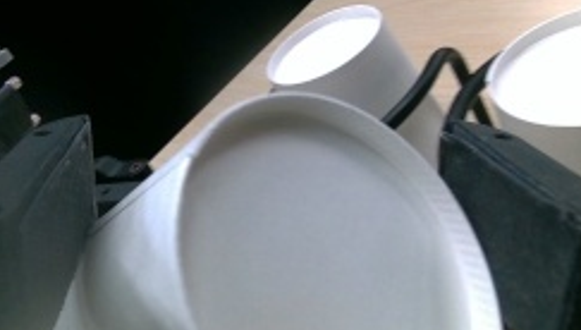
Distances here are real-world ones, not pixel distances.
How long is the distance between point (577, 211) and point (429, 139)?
15.8 cm

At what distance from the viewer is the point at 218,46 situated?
118.7 centimetres

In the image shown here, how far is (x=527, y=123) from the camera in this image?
0.485 ft

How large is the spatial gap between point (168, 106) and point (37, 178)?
112.9 cm

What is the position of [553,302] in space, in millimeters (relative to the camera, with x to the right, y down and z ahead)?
(35, 18, 77)

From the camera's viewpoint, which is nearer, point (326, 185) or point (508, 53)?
point (326, 185)

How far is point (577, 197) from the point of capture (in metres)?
0.075

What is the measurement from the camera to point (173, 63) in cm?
114.6

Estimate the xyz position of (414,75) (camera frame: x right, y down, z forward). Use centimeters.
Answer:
(5.1, -3.8, 22.5)

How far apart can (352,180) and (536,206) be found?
0.025 metres

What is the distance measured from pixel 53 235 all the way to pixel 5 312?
0.042 feet

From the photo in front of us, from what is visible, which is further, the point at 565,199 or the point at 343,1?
the point at 343,1

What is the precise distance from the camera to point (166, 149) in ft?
1.905

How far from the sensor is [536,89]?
15.6 centimetres

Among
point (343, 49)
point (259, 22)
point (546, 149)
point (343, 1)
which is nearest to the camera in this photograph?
point (546, 149)

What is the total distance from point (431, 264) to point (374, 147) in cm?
2.0

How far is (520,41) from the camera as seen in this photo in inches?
6.80

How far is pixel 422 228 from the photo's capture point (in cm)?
8.3

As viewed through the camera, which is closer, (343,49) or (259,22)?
(343,49)

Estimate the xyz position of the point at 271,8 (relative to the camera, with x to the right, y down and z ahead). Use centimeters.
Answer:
(-4.8, -37.6, 122.6)

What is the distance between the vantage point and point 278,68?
0.744 feet

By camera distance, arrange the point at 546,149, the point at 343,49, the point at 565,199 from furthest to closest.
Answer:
the point at 343,49
the point at 546,149
the point at 565,199
